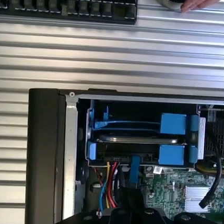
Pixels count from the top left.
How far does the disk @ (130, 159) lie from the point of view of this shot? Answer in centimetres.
It's 20.5 centimetres away.
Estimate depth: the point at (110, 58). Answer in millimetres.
It's 373 millimetres away.
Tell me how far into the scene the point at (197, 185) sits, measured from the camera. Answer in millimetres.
That's 349 millimetres.
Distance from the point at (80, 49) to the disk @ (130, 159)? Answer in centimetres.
I get 24.1 centimetres.
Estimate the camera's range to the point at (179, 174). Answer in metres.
The point at (179, 174) sits about 0.351 metres away.
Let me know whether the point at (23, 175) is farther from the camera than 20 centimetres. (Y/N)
Y.
